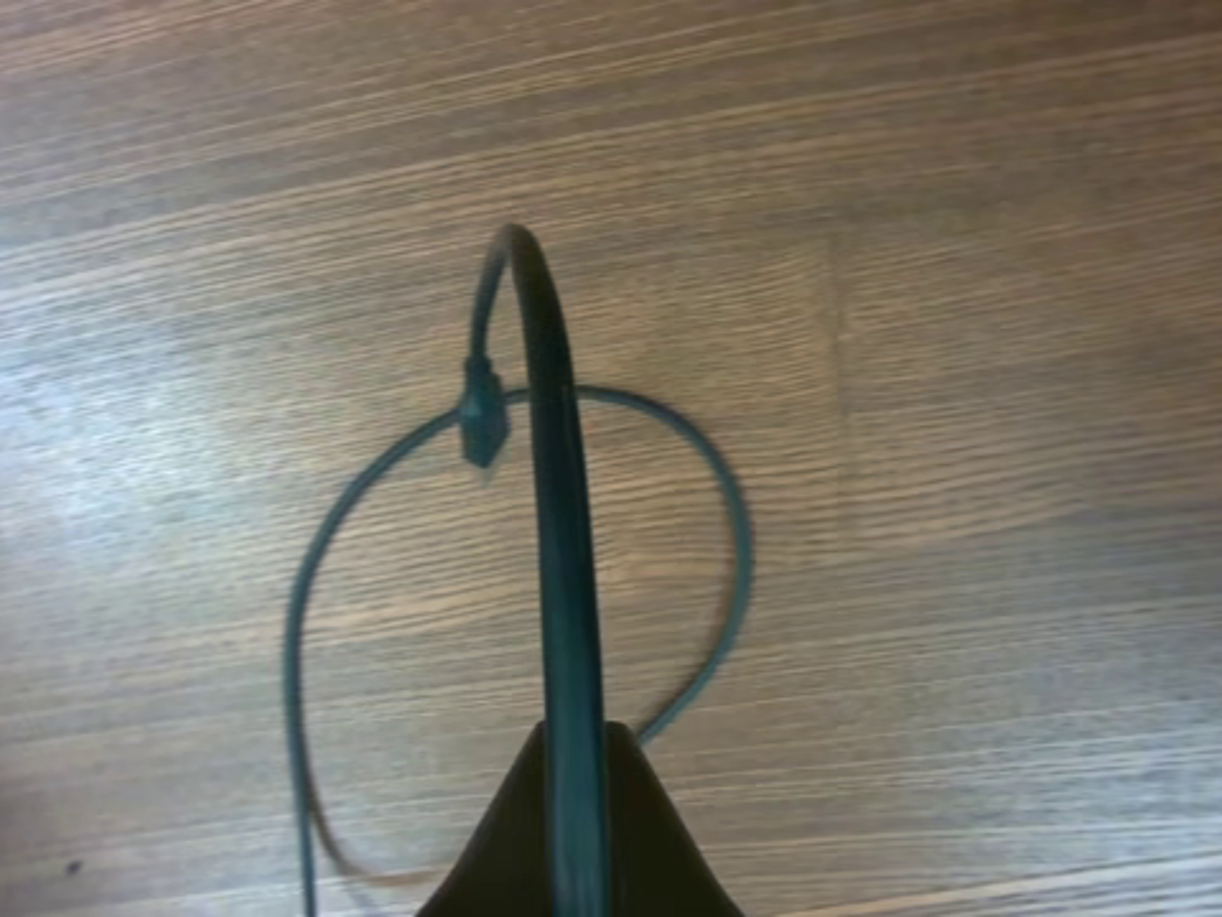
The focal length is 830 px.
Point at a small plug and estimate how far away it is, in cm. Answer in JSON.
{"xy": [482, 408], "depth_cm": 26.9}
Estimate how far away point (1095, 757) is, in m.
0.268
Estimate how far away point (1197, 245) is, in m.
0.252
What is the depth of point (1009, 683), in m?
0.268
